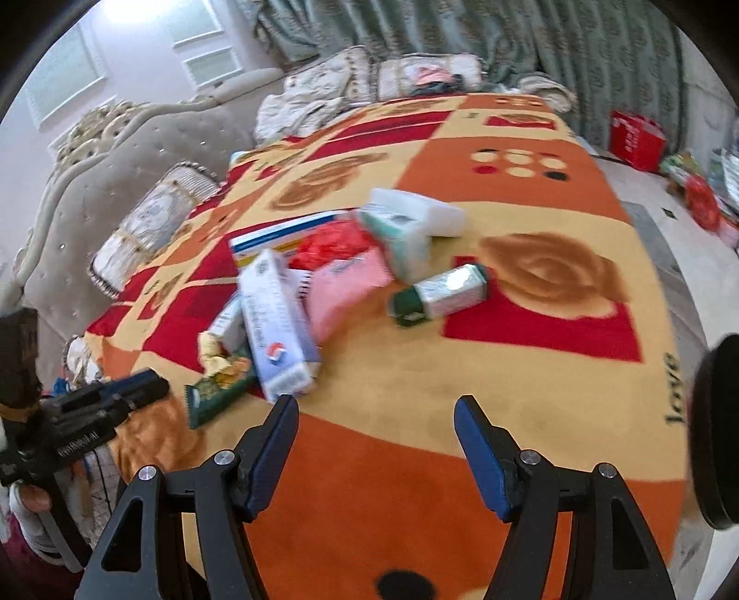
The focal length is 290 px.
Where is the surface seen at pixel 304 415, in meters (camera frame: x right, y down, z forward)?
(-0.049, 0.063, 0.196)

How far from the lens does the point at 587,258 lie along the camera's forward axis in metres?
0.198

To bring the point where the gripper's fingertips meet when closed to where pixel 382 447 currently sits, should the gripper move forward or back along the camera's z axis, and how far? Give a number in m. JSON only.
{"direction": "forward", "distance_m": 0.038}

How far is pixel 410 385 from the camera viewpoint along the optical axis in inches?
7.34

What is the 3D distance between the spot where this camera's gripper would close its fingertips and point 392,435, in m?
0.052

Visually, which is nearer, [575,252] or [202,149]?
[575,252]

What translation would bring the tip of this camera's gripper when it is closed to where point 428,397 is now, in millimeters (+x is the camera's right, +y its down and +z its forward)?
(35, 8, 48)

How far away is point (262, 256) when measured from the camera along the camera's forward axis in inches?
9.10

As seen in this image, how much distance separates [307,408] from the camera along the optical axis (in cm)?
19.9

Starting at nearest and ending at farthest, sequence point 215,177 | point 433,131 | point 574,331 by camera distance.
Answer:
point 574,331, point 433,131, point 215,177

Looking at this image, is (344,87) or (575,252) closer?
(575,252)

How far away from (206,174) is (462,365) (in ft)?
4.316

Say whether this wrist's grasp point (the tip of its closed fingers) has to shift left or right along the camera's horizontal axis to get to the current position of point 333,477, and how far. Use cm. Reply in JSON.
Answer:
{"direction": "left", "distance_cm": 2.6}

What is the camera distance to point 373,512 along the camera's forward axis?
0.143 m

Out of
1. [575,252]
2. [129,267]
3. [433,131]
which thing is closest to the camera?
[575,252]

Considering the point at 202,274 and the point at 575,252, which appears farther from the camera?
the point at 202,274

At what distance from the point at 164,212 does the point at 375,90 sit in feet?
4.440

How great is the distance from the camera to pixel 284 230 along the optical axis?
10.03 inches

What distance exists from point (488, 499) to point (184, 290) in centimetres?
46.9

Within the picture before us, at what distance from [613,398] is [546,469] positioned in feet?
0.414

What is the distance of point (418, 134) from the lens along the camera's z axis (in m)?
0.483

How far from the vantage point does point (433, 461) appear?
15.3cm

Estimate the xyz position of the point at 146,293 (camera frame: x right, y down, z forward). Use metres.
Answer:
(-0.573, -0.089, 0.554)

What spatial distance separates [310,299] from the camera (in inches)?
8.89

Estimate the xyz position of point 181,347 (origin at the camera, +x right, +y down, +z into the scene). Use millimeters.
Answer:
(-232, 24, 292)

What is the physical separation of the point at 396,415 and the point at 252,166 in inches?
37.62

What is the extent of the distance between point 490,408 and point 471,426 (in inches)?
3.06
